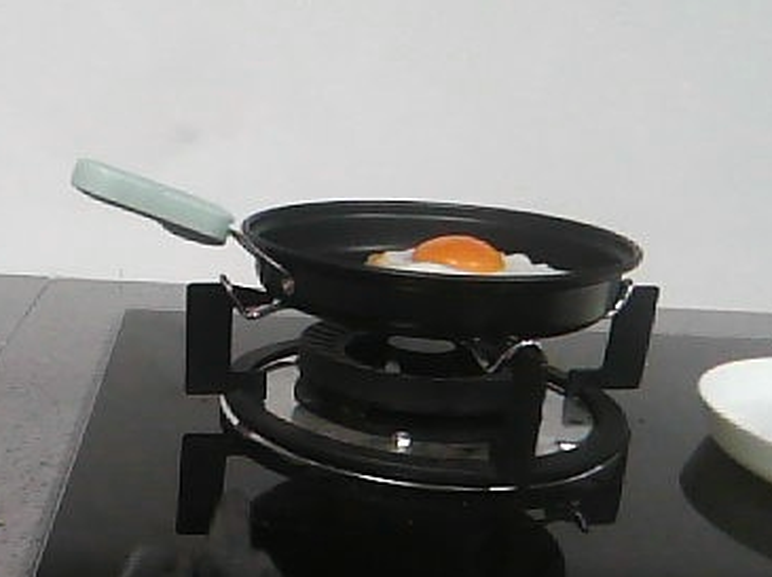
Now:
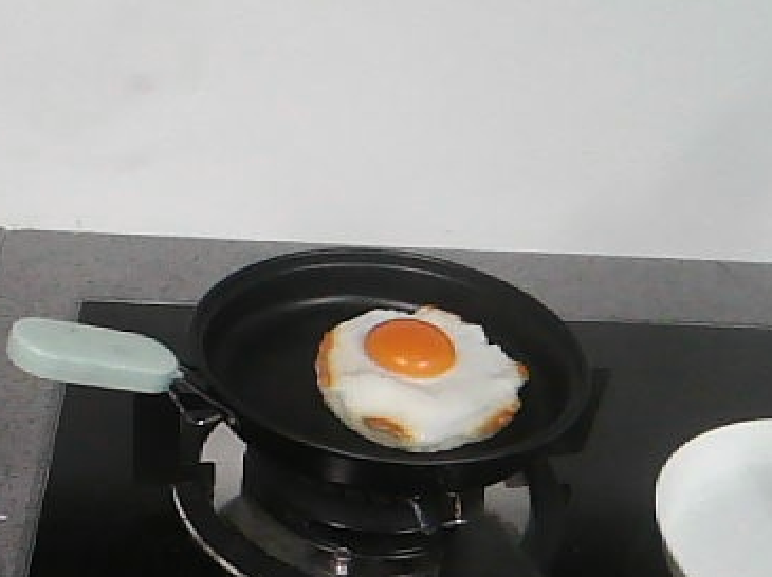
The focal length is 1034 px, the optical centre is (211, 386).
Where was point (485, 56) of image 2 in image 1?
[503, 104]
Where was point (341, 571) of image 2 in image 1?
[401, 449]
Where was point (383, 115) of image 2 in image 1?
[411, 162]
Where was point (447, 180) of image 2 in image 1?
hidden
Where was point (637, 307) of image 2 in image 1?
[672, 332]
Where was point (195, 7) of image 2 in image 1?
[235, 59]
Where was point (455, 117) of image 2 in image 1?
[479, 164]
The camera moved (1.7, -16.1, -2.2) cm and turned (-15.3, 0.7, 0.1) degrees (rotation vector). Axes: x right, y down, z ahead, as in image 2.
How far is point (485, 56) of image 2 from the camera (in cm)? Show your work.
In image 1: (503, 104)
Lens distortion: small
With the camera's turn undone = (503, 104) rotated by (15.3, -0.7, -0.1) degrees = (523, -223)
Shift in y = -223 − 56 = -279 px
Pixels from centre = -223 − 386 = -609 px
Depth = (focal length × move down − pixels from centre × move ahead) ÷ shift = (1034 × (-16.1) − (-609) × (-2.2)) ÷ (-279) = (-16647.4 − 1339.8) ÷ (-279) = -17987.2 ÷ (-279) = 64.5 cm
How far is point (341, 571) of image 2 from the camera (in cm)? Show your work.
In image 1: (401, 449)
Lens distortion: small
With the camera's turn undone = (401, 449) rotated by (15.3, -0.7, -0.1) degrees = (391, 170)
Shift in y = 170 − 571 = -401 px
Pixels from centre = 170 − 386 = -216 px
Depth = (focal length × move down − pixels from centre × move ahead) ÷ shift = (1034 × (-16.1) − (-216) × (-2.2)) ÷ (-401) = (-16647.4 − 475.2) ÷ (-401) = -17122.6 ÷ (-401) = 42.7 cm
